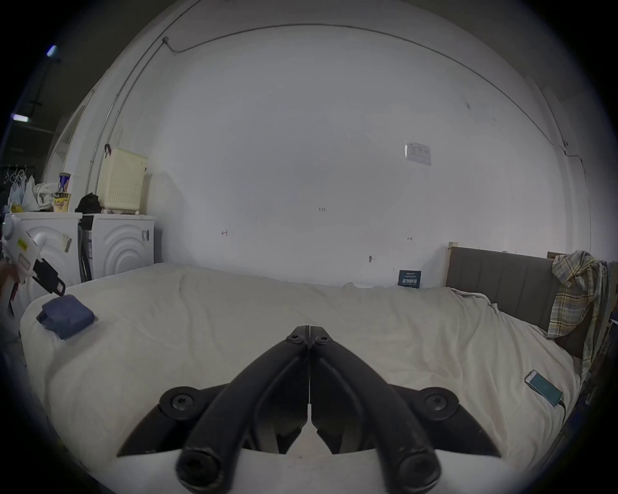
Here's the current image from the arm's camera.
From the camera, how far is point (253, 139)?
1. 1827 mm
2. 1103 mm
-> 2. 1103 mm
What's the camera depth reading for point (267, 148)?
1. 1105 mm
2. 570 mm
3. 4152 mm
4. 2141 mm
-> 1. 1105 mm
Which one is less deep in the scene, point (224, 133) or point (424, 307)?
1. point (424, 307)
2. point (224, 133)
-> 1. point (424, 307)
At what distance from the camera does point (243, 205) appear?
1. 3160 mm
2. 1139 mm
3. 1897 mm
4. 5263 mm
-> 2. 1139 mm
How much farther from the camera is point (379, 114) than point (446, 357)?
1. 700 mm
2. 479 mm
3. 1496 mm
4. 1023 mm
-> 1. 700 mm
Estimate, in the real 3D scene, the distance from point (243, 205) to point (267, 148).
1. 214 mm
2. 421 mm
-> 2. 421 mm
